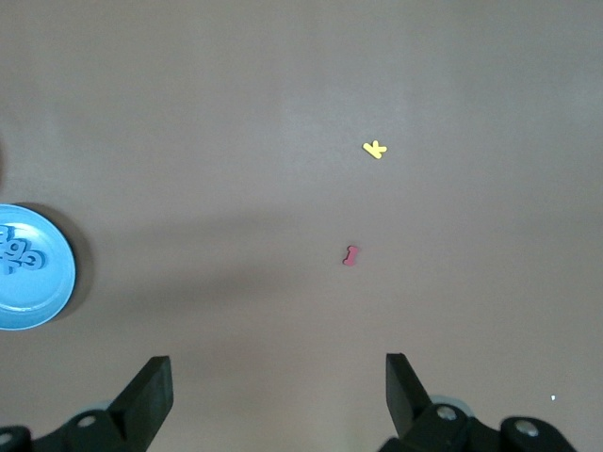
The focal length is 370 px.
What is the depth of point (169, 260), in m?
0.585
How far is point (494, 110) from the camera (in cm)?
57.5
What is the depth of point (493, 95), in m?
0.571
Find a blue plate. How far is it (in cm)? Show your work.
Pixel: (36, 256)
Opposite edges: (37, 214), (37, 325)
Size in the image = 325 - 214 = 111 px
Physical size ≈ 17.7 cm
Depth = focal length × physical size / size in the image = 370 × 17.7 / 111 = 59.0 cm
